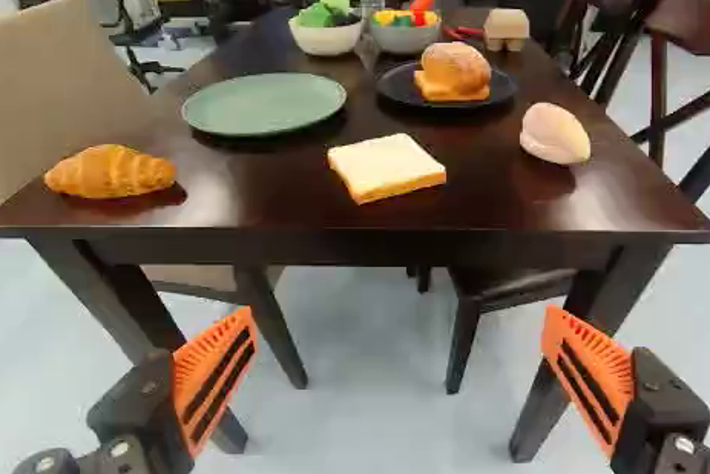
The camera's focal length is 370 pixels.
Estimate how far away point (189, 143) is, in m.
0.518
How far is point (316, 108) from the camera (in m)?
0.597
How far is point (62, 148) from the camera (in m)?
0.731
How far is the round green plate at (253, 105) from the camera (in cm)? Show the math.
True span: about 25.5 cm
Endpoints: (181, 110), (343, 99)
Apparent span = sqrt((343 - 181)^2 + (110 - 99)^2) = 162 px
Distance from the camera = focal length * true span / apparent span = 370 * 25.5 / 162 = 58.2 cm
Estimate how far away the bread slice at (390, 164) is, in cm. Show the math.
True span: about 11.2 cm
Endpoints: (340, 177), (430, 155)
Apparent span = sqrt((430 - 340)^2 + (177 - 155)^2) = 93 px
Distance from the camera = focal length * true span / apparent span = 370 * 11.2 / 93 = 44.6 cm
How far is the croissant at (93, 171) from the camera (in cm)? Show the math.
True span: about 14.3 cm
Endpoints: (44, 175), (174, 166)
Apparent span = sqrt((174 - 44)^2 + (175 - 166)^2) = 130 px
Distance from the camera = focal length * true span / apparent span = 370 * 14.3 / 130 = 40.7 cm
